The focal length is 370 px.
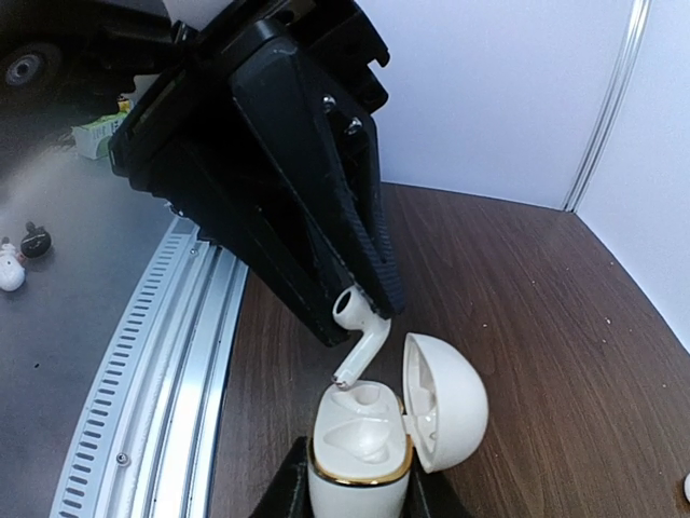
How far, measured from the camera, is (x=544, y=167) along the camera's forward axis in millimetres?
761

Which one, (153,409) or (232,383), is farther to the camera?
(232,383)

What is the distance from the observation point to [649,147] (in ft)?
1.844

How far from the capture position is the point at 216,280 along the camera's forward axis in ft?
1.345

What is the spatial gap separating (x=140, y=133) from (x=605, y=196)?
897 mm

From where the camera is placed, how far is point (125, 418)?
0.253 m

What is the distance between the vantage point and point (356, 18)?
0.331 feet

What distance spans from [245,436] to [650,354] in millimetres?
565

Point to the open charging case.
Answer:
(361, 448)

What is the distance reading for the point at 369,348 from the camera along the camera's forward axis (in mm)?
101

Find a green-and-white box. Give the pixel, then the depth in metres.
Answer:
(95, 133), 0.586 metres

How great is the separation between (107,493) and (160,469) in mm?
51

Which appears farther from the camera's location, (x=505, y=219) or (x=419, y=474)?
(x=505, y=219)

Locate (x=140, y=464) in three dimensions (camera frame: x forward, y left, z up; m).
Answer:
(0.225, 0.167, -0.165)

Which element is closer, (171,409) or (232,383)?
(171,409)

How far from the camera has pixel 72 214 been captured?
1.517 ft

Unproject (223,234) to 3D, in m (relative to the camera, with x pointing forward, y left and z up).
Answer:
(0.100, 0.036, 0.006)

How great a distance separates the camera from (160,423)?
259 millimetres

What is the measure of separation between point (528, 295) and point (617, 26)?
66.0cm
